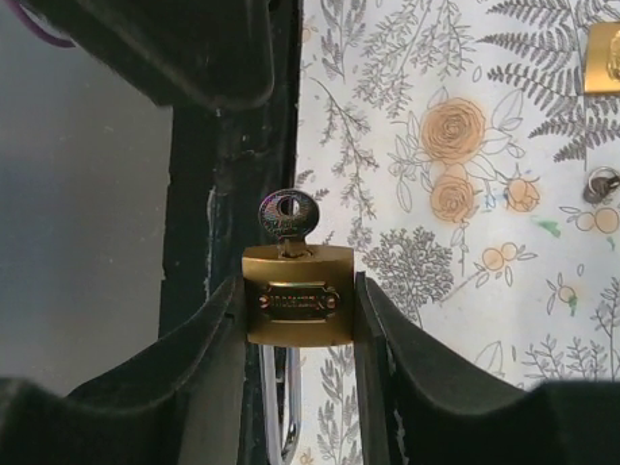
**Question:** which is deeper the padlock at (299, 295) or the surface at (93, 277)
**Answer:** That would be the surface at (93, 277).

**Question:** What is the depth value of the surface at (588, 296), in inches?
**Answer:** About 11 inches.

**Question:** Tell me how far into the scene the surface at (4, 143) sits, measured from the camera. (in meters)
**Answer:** It's roughly 0.62 meters from the lens.

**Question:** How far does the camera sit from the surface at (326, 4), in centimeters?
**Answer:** Maybe 37 centimeters.

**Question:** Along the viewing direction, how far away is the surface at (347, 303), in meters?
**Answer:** Looks like 0.14 meters.

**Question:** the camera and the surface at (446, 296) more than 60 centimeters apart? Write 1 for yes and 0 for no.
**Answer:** 0

